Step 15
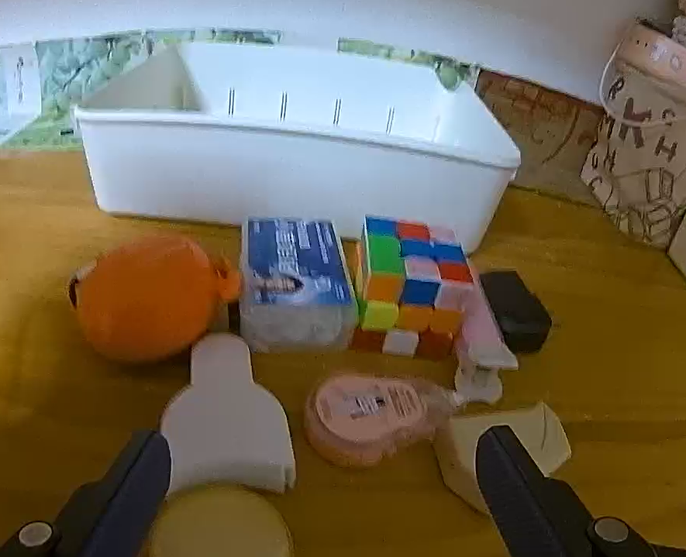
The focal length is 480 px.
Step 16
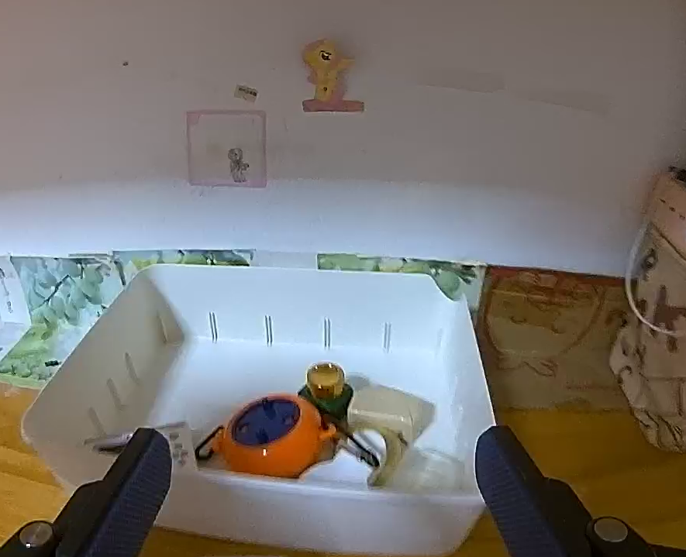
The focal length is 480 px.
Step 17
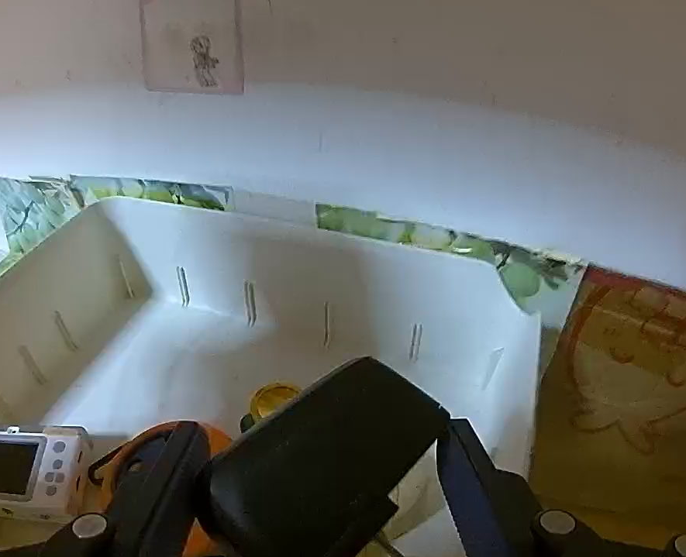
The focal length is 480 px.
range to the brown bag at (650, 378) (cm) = 26.0
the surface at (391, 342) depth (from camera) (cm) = 30.6
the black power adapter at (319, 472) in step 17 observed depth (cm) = 9.4
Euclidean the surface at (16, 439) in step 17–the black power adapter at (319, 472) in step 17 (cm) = 23.2
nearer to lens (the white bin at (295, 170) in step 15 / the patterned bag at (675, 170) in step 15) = white bin
